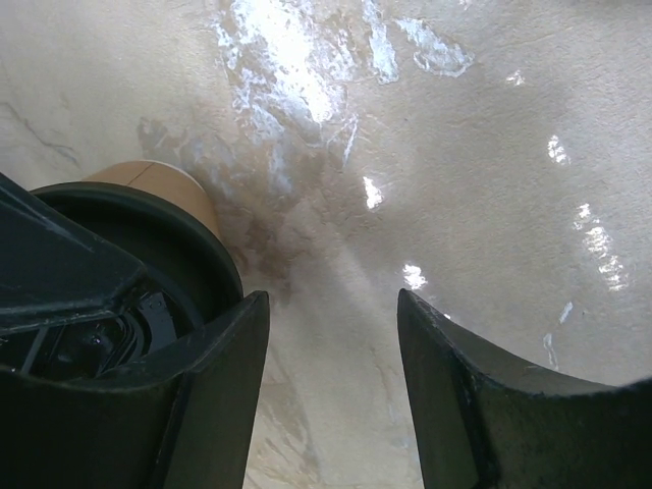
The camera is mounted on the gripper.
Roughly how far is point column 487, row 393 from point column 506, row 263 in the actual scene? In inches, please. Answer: 4.6
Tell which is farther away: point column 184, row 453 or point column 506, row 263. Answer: point column 506, row 263
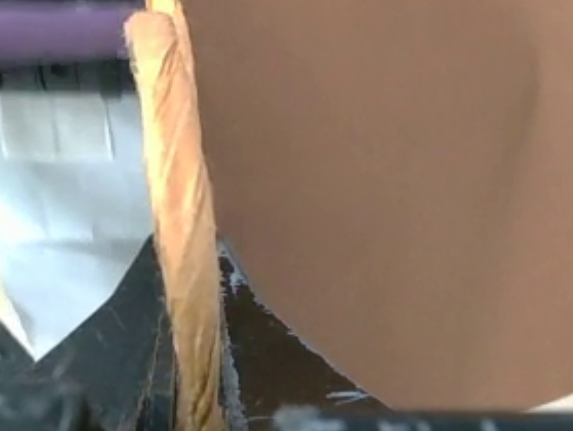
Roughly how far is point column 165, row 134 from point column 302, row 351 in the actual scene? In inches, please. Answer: 1.1
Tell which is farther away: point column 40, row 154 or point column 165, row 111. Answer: point column 40, row 154
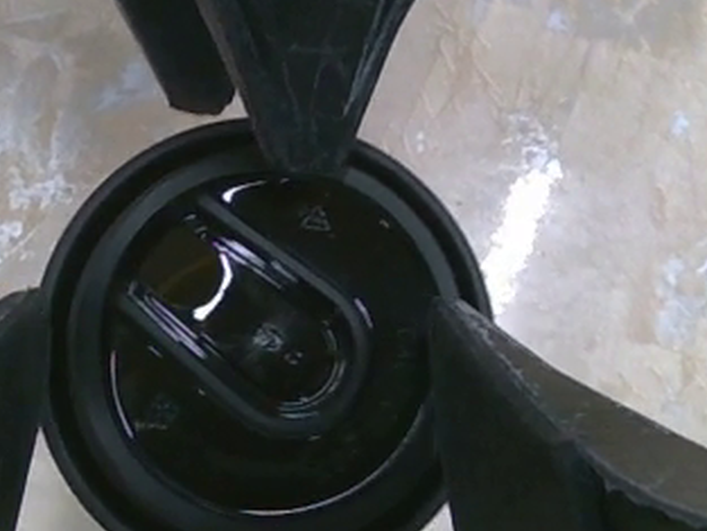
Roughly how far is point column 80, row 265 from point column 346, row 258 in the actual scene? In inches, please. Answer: 1.9
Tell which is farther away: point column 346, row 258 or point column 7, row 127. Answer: point column 7, row 127
